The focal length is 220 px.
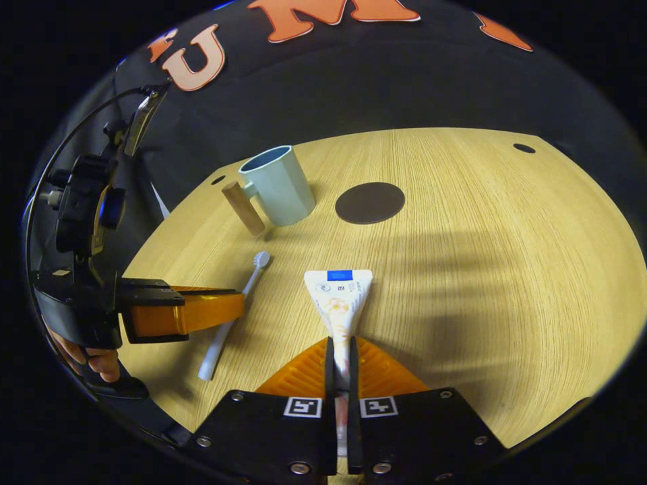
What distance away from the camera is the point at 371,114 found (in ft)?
1.359

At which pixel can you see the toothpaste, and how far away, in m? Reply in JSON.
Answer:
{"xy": [337, 300], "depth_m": 0.146}

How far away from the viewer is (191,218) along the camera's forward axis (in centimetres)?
43.3

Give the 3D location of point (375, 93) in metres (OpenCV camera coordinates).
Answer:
(0.105, -0.381, 0.359)

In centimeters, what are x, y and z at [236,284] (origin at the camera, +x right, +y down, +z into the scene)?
(-10.1, 5.4, 22.8)

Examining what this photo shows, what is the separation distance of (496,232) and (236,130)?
68.7 centimetres

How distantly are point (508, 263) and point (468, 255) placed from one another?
41mm

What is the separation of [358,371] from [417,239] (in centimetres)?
14.5

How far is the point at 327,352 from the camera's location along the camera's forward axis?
114 millimetres

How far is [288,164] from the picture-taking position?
0.727 feet

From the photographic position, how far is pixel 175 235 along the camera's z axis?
40.6 cm

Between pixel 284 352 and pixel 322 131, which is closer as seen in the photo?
pixel 284 352

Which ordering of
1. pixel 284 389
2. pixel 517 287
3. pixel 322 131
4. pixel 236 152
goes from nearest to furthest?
pixel 284 389, pixel 517 287, pixel 322 131, pixel 236 152

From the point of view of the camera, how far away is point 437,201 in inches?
8.55

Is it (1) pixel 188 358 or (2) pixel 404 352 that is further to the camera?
(1) pixel 188 358

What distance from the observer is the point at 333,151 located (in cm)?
41.4

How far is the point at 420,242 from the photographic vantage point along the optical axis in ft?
0.615

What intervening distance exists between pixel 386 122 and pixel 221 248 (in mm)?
466
